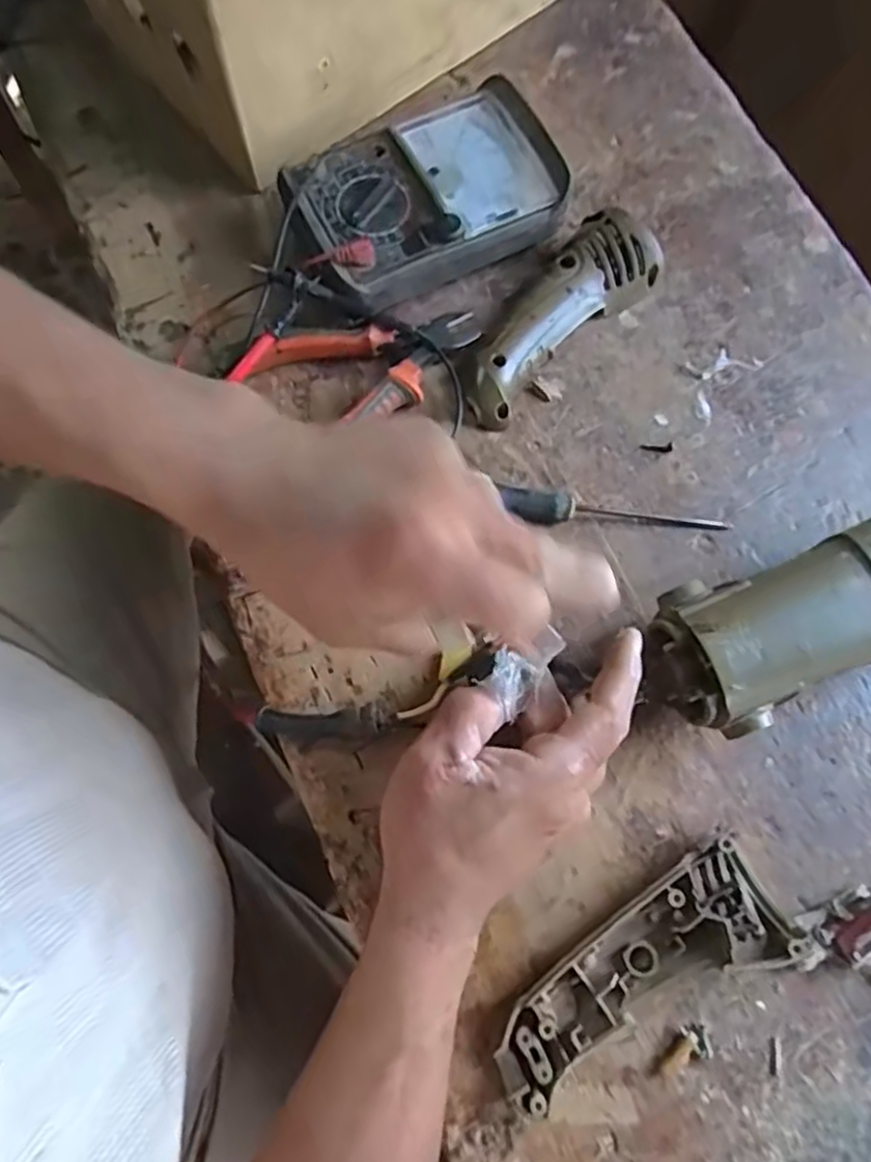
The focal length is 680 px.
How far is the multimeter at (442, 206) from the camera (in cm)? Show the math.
Endpoints: (310, 253), (555, 144)
True size ≈ 17.4 cm
Size in pixels = √((555 - 310)² + (253 - 144)²) = 268 px
Depth = focal length · true size / size in pixels = 680 · 17.4 / 268 = 44.1 cm
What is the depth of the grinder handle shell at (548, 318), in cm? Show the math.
Endpoints: (644, 225), (475, 419)
True size ≈ 16.4 cm
Size in pixels = √((644 - 475)² + (419 - 225)²) = 257 px
Depth = focal length · true size / size in pixels = 680 · 16.4 / 257 = 43.4 cm
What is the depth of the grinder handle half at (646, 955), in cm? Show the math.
Endpoints: (496, 1063), (768, 896)
True size ≈ 15.6 cm
Size in pixels = √((768 - 496)² + (1063 - 896)²) = 319 px
Depth = focal length · true size / size in pixels = 680 · 15.6 / 319 = 33.3 cm
